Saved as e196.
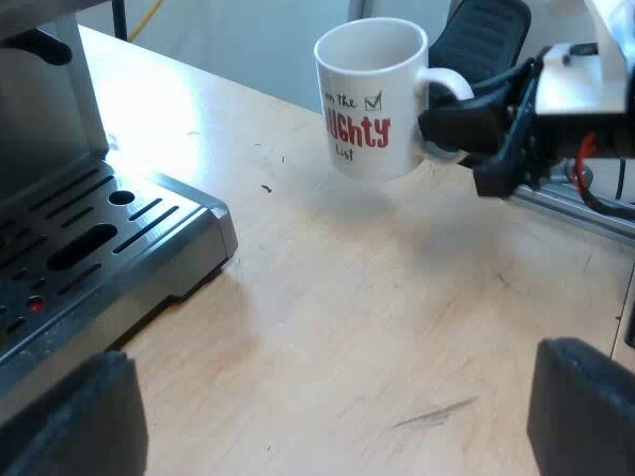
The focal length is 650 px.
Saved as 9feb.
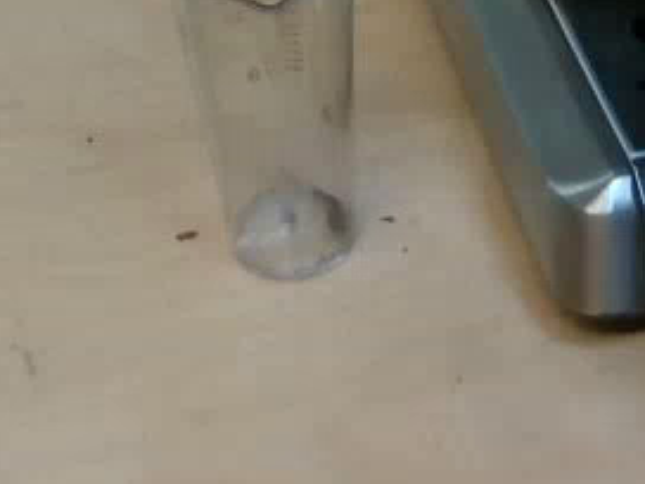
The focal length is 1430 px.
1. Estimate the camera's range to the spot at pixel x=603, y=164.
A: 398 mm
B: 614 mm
A
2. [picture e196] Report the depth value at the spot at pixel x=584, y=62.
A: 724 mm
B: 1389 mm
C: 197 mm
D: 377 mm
D
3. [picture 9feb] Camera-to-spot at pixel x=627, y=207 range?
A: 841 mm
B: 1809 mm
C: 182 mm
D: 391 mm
D
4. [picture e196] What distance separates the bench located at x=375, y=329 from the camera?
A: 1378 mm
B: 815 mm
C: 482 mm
C
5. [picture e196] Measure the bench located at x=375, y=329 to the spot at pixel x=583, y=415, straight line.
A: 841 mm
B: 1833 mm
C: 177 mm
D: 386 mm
D
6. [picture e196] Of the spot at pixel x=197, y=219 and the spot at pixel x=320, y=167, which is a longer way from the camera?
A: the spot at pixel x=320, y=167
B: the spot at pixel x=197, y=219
A
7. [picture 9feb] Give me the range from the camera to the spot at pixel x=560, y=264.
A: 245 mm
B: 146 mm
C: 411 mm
C
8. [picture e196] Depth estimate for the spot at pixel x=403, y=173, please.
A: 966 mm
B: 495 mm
B
